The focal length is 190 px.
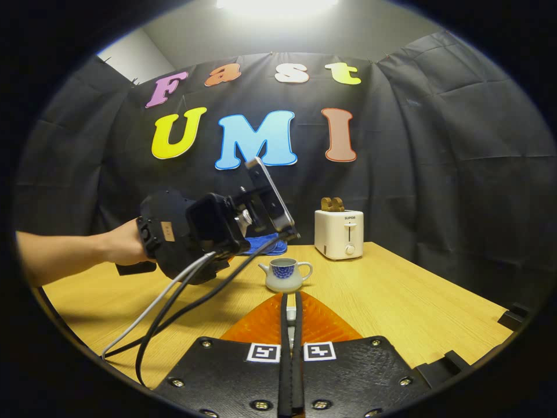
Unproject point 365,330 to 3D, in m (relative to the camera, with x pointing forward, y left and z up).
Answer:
(0.179, -0.115, -0.187)

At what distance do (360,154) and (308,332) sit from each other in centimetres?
84.4

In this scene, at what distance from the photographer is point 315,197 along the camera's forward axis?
2.524 ft

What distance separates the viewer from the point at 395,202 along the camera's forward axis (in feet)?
2.264

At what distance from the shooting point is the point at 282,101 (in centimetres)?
76.2

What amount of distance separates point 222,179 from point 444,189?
2.979ft

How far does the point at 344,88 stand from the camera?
752mm

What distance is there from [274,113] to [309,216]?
56.0cm

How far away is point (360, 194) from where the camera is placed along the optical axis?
29.92 inches

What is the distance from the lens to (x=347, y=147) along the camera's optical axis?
75.3 cm

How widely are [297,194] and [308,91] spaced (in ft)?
2.019

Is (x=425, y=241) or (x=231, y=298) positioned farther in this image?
(x=425, y=241)

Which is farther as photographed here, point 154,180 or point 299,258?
point 154,180

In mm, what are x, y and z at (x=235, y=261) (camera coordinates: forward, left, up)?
(560, 138, -189)

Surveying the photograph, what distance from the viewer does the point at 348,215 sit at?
0.521 metres

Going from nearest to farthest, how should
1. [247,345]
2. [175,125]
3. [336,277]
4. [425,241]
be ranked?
[247,345] < [336,277] < [425,241] < [175,125]

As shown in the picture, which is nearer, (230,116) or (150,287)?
(150,287)

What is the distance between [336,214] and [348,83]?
0.863 meters

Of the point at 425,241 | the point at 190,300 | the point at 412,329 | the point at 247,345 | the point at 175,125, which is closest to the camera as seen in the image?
the point at 247,345

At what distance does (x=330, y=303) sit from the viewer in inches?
11.05

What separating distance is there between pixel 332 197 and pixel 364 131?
410 mm

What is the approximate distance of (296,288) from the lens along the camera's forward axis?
1.122ft

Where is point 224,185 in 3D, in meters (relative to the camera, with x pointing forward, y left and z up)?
(0.766, 0.233, 0.114)
